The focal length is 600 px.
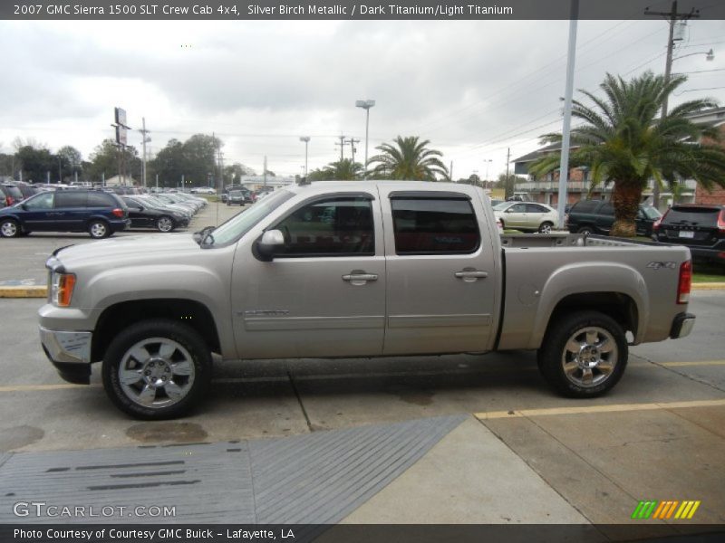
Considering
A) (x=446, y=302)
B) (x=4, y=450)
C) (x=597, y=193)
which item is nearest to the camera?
(x=4, y=450)

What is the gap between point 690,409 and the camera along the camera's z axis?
16.6 feet

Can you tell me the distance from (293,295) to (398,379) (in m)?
1.69

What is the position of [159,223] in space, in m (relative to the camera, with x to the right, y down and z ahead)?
(-8.07, -1.92, 23.72)

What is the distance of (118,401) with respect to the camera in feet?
14.8

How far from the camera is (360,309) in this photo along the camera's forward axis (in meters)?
4.76

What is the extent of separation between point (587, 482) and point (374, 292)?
2.02m

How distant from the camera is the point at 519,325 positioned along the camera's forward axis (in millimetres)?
5082

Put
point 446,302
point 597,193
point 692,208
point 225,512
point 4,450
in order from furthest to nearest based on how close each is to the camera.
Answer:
point 597,193 → point 692,208 → point 446,302 → point 4,450 → point 225,512

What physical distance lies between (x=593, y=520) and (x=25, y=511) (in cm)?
311

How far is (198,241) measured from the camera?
5.06 m

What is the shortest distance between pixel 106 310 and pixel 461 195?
9.79 feet

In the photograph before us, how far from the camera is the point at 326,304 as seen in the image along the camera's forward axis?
15.4ft

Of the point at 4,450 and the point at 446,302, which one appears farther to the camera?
the point at 446,302

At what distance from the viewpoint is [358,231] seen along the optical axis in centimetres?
483

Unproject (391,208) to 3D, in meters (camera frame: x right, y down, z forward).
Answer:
(0.24, -0.52, 4.90)

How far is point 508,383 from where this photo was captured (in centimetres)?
576

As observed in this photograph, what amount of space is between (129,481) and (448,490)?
193 cm

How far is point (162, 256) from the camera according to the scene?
455 cm

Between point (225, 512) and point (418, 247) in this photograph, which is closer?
point (225, 512)

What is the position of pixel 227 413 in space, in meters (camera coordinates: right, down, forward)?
(-1.08, 1.14, 4.81)

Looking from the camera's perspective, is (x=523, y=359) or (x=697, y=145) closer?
(x=523, y=359)

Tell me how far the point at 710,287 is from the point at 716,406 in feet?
25.7
